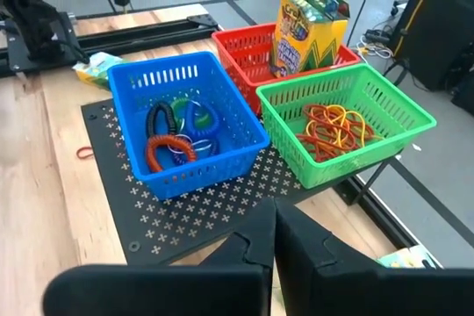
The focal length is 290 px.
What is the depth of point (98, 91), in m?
0.546
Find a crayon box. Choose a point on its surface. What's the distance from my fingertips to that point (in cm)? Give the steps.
Where the fingertips would meet: at (278, 208), depth ≈ 10.9 cm
Crayon box: at (309, 32), depth ≈ 30.4 cm
Ahead = object depth - fingertip depth = 30.4 - 10.9 = 19.5 cm
Right of the fingertips ≈ 5.3 cm
Down from the fingertips ≈ -15.5 cm
Total distance = sqrt(ahead^2 + right^2 + down^2) = sqrt(19.5^2 + 5.3^2 + (-15.5)^2) = 25.5 cm
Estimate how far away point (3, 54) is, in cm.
56.0
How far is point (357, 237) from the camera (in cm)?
41.0
